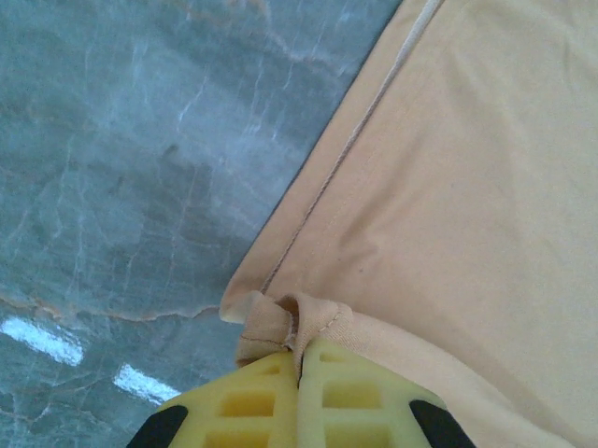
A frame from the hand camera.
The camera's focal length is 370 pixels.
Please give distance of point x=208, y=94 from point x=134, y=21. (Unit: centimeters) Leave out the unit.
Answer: 3.8
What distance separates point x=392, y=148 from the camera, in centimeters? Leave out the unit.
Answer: 17.9
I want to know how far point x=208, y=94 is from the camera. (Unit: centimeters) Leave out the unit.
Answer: 15.1
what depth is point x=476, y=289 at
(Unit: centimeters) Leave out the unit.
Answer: 19.2
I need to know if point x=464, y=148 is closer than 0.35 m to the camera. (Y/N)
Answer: Y
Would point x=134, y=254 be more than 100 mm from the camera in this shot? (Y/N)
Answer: Y
